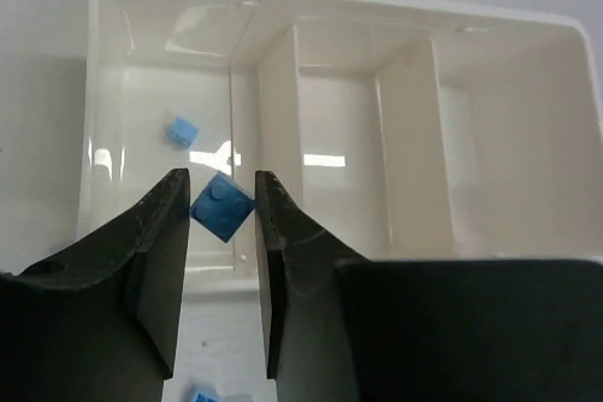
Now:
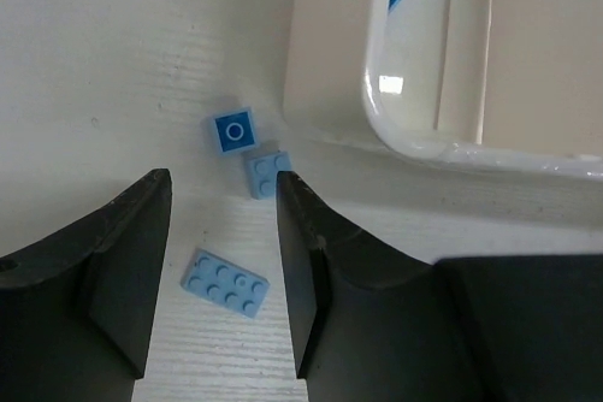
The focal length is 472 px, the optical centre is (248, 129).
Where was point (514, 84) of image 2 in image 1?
hidden
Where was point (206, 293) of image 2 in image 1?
hidden
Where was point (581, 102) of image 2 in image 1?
hidden
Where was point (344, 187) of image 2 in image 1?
hidden
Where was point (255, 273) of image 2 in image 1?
hidden
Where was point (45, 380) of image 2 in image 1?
on the gripper
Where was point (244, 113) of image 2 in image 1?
hidden
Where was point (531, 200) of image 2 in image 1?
hidden
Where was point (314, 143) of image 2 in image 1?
hidden
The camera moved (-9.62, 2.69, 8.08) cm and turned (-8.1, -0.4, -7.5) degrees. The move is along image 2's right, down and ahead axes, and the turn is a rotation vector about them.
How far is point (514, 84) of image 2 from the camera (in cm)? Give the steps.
Same point in image 1: hidden, so can't triangulate
Depth by eye ~ 19.0 cm
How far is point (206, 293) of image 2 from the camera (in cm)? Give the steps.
Same point in image 1: hidden, so can't triangulate
Depth by eye ~ 18.2 cm
